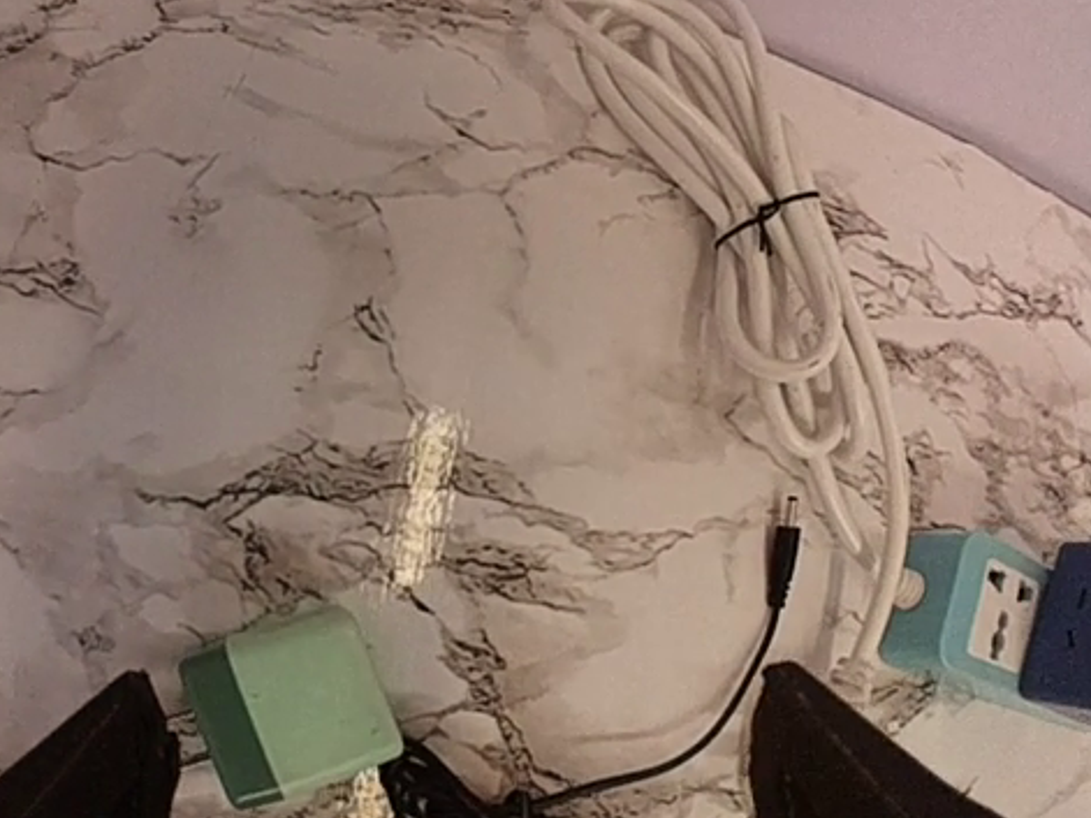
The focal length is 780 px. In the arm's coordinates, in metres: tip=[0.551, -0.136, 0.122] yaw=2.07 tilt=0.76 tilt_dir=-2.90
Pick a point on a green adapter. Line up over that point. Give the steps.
Green adapter: at (290, 707)
Where the gripper would land: (374, 641)
Error right in the picture: about -0.021 m
Error up in the picture: about -0.015 m
Picture right, in the arm's axes = (cos(yaw), sin(yaw)) = (cos(2.07), sin(2.07)) = (-0.479, 0.878)
Picture up, in the arm's axes = (-sin(yaw), cos(yaw)) = (-0.878, -0.479)
Move = error right * picture right + error up * picture up = -0.021 * (-0.479, 0.878) + (-0.015) * (-0.878, -0.479) = (0.023, -0.011) m
New position = tip + move = (0.551, -0.136) + (0.023, -0.011) = (0.574, -0.147) m
Length of the move = sqrt(0.023^2 + (-0.011)^2) = 0.025 m
Lined up already (within 0.02 m)? 0.025 >= 0.02, so no
